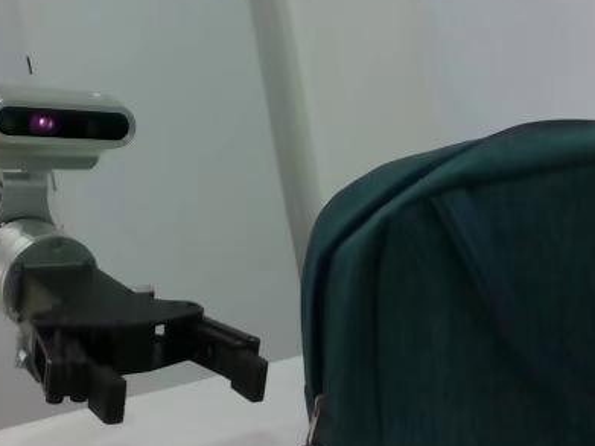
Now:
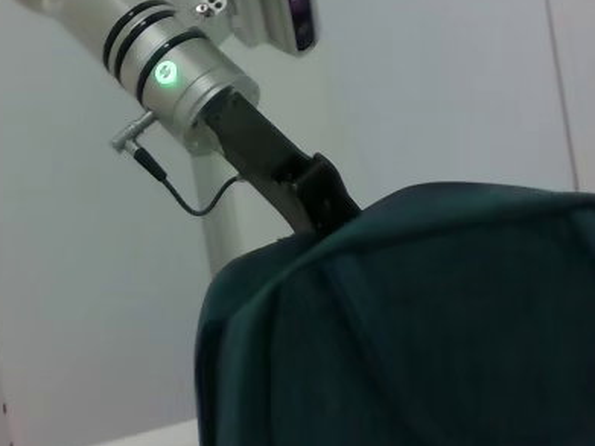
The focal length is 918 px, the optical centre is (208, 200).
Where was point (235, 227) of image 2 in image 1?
[313, 177]
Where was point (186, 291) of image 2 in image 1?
[264, 240]
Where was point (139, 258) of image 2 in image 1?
[217, 207]
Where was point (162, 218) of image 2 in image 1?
[240, 168]
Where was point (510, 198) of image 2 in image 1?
out of view
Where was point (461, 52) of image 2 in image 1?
out of view
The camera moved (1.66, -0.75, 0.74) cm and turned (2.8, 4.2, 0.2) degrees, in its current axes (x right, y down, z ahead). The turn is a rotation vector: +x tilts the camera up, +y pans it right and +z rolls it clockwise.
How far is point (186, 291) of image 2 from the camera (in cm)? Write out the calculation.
Same point in image 1: (264, 240)
Lens distortion: small
Corrected for the turn = (264, 240) rotated by (-2.8, -4.2, -0.2) degrees = (197, 285)
Disparity in x = 197 - 186 = 11 px
Pixels from centre = 197 - 208 = -11 px
Depth = (focal length * move right - pixels from centre * move ahead) / disparity = (918 * 1.66 - (-11) * 0.74) / 11 = (1523.88 - (-8.14)) / 11 = 1532.02 / 11 = 139.3 cm
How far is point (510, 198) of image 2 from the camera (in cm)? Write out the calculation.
Same point in image 1: out of view, so can't triangulate
Depth ~ 34.3 cm
